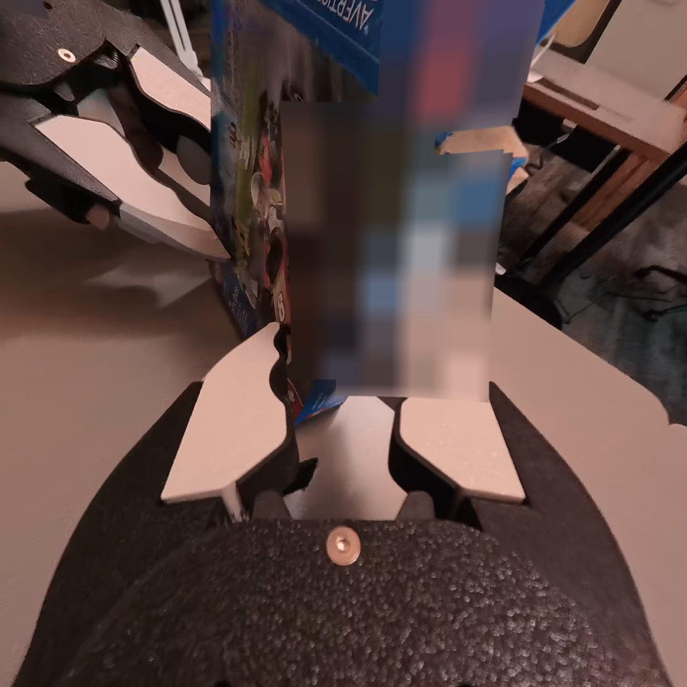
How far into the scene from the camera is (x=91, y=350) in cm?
18.5

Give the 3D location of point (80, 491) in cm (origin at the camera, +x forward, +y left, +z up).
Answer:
(14.7, 13.4, -7.5)

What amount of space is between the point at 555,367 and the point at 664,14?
5.776 metres

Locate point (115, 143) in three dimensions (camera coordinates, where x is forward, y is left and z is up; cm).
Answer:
(14.3, 11.3, 9.9)

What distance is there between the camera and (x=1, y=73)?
119 millimetres

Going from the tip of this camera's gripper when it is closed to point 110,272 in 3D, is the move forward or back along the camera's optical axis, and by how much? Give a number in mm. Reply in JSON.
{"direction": "forward", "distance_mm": 74}

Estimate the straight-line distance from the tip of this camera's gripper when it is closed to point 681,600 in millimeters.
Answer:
272

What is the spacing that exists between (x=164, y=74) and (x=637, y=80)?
5882 millimetres

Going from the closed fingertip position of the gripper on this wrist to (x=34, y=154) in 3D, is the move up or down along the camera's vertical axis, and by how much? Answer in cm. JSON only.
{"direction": "up", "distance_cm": 7.3}

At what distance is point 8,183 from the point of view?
0.801 feet

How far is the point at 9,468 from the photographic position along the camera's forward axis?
14.5 centimetres

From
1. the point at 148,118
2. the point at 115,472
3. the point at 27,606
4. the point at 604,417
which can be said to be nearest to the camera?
the point at 115,472

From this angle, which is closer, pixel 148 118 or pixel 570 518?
pixel 570 518

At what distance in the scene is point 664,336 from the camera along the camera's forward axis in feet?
4.889

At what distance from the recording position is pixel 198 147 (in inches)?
7.30

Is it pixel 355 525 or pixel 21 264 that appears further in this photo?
pixel 21 264

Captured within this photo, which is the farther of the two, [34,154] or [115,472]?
[34,154]

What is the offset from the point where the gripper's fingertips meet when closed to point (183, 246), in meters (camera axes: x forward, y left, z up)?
(0.019, 0.091, 0.046)

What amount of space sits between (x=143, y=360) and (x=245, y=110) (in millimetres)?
157

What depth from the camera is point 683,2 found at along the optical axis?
10.243 ft

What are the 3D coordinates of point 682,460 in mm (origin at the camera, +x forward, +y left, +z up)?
(236, -278, -96)

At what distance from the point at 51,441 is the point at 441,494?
202 millimetres

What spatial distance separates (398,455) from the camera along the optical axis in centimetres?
7.2

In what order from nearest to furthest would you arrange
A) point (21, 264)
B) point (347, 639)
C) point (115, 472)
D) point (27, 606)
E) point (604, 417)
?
point (347, 639) < point (115, 472) < point (27, 606) < point (21, 264) < point (604, 417)

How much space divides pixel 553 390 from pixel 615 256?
2.297m

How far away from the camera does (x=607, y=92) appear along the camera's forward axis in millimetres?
1094

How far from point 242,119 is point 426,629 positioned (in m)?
0.167
